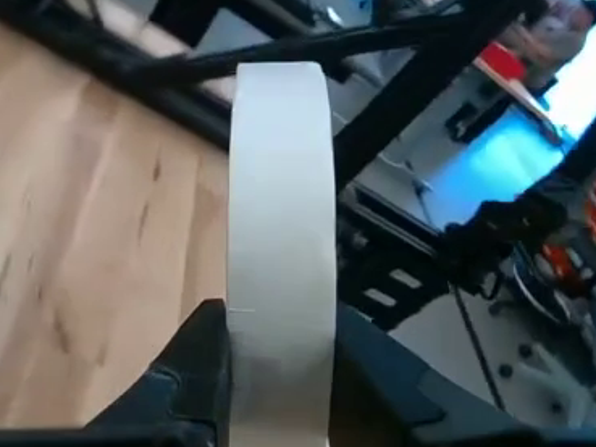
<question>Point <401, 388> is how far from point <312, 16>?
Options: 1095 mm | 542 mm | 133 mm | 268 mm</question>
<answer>1095 mm</answer>
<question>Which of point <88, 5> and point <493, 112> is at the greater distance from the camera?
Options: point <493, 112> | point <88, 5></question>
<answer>point <493, 112></answer>
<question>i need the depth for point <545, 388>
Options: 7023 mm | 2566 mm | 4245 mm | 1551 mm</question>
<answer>2566 mm</answer>
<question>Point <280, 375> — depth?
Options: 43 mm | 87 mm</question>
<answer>87 mm</answer>
